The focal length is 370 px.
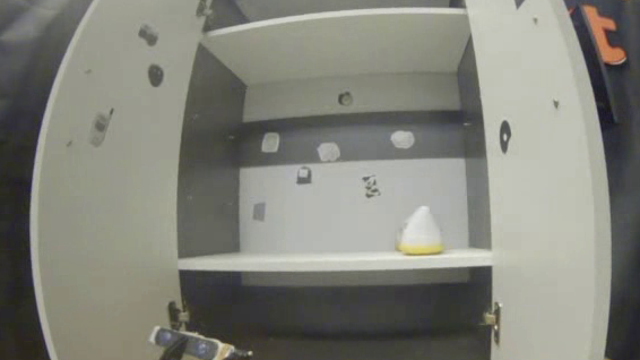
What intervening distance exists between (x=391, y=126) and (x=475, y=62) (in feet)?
0.859

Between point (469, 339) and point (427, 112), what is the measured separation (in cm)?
53.8

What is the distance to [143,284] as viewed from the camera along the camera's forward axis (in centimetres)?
42.9

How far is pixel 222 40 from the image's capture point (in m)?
0.649

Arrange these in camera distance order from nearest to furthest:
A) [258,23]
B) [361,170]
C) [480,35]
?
[480,35], [258,23], [361,170]

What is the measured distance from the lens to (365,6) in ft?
2.498

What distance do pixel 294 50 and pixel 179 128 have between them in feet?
0.989

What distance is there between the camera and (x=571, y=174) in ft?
0.722

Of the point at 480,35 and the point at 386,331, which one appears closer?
the point at 480,35

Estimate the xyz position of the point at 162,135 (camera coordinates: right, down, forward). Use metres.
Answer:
(-0.240, -0.082, 0.511)

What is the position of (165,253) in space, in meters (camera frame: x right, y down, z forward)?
(-0.234, 0.111, 0.496)

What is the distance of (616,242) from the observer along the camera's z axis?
70.4 cm

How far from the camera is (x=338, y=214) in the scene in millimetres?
765

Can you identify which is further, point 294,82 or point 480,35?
point 294,82

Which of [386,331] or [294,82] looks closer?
[386,331]

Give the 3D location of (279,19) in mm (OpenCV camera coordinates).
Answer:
(-88, -336, 612)

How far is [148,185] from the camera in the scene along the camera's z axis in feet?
1.557

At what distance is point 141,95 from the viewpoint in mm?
457

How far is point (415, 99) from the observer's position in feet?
2.544

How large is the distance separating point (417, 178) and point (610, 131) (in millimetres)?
597

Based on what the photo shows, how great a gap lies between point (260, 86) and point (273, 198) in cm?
31.3

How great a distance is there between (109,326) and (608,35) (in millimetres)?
1417

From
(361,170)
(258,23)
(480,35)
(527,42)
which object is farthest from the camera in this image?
(361,170)
